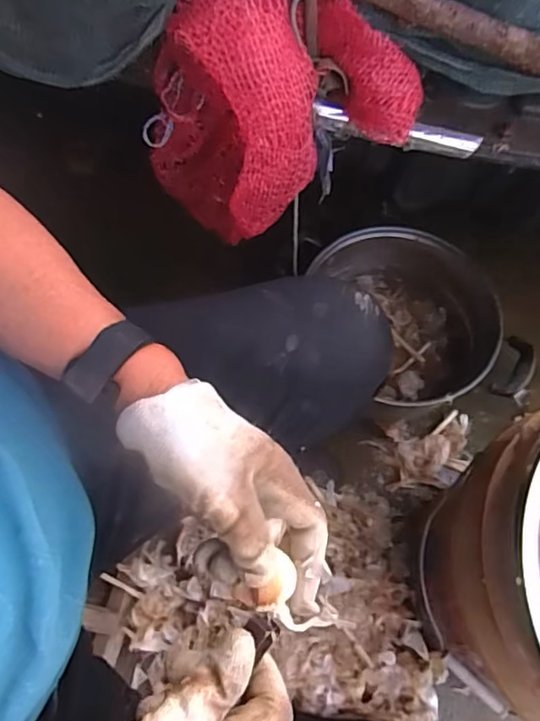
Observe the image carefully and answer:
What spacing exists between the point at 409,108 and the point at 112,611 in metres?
0.68

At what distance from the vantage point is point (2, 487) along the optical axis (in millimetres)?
314

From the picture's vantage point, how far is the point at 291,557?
32.2 cm

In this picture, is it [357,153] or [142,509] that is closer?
[142,509]

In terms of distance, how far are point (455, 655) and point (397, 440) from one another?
299mm

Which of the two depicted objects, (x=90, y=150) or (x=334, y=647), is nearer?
(x=334, y=647)

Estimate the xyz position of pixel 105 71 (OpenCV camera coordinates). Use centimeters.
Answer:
(-13.5, -23.7, 43.3)

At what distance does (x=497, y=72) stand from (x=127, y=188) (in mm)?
842

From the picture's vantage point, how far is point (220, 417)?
31.6 centimetres

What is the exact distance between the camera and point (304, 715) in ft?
2.23

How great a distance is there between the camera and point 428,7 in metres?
0.40

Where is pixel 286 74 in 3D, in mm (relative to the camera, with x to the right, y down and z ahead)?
(13, -214, 397)

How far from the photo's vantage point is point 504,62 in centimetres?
42.2

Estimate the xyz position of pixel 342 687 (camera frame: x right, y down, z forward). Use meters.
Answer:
(0.089, 0.397, 0.692)

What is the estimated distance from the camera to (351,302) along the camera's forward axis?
42.8 cm

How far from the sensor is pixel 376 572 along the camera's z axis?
742mm

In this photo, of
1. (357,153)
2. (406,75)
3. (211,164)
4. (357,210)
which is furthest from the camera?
(357,210)

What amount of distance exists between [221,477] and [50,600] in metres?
0.12

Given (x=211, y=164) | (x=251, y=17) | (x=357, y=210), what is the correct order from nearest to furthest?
(x=251, y=17) → (x=211, y=164) → (x=357, y=210)

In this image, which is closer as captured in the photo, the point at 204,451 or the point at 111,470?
the point at 204,451

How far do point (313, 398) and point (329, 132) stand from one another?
0.806 ft

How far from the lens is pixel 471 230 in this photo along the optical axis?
0.80m

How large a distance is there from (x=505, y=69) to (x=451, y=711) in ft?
2.45
